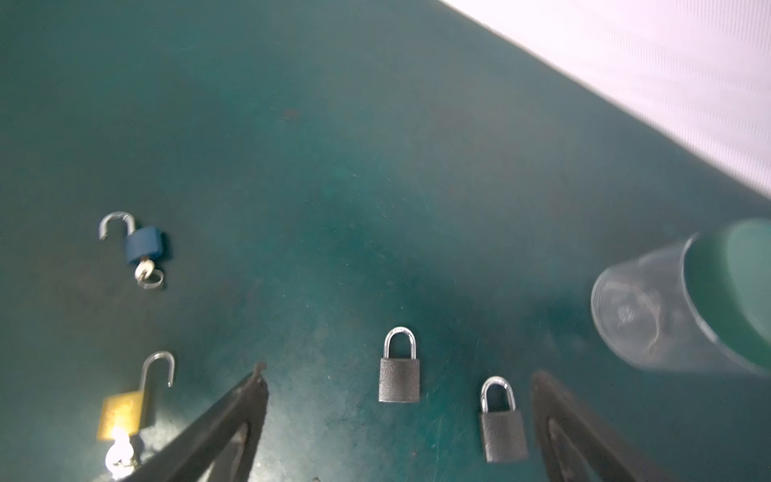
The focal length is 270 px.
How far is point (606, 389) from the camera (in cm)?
22.9
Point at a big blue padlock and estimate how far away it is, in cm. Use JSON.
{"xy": [143, 239], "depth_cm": 23.0}
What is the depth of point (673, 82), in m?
0.32
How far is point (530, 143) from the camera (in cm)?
32.3
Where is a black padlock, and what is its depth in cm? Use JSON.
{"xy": [502, 425], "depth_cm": 20.2}
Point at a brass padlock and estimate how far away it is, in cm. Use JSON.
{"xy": [121, 407], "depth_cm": 18.8}
